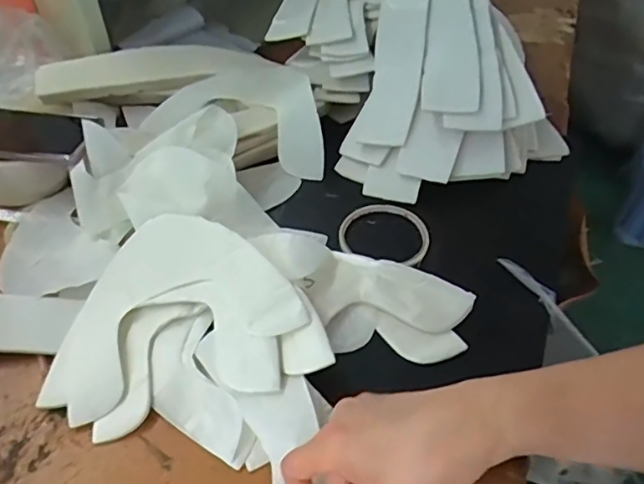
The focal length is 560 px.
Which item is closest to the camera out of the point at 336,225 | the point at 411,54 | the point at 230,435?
the point at 230,435

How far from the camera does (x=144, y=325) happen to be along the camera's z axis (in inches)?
17.97

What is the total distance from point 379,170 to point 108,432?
0.349 meters

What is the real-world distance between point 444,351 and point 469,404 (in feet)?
0.444

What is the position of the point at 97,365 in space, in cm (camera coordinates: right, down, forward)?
(-17.7, 9.7, 43.9)

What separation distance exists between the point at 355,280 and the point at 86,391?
8.99 inches

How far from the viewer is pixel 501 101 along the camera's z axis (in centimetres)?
55.0

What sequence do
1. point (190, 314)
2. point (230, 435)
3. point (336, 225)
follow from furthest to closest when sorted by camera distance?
point (336, 225)
point (190, 314)
point (230, 435)

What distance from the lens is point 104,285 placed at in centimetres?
48.7

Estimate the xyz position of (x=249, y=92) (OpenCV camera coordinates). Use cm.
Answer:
(-8.3, -17.1, 63.7)

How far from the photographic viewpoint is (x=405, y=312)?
1.496 feet

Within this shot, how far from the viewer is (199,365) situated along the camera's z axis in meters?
0.438

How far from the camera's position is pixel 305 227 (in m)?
0.548

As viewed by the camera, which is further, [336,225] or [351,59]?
[351,59]

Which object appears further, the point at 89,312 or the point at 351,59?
the point at 351,59

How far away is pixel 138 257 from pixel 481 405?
0.322 metres

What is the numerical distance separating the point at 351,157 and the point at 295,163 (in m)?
0.061

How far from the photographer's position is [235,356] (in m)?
0.426

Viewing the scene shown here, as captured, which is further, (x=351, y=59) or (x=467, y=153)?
(x=351, y=59)

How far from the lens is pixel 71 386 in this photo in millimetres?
431

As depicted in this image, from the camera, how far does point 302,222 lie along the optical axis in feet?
1.836

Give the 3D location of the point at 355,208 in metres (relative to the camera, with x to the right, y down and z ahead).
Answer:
(0.034, -0.034, 0.565)

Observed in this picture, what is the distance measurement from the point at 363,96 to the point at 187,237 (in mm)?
279
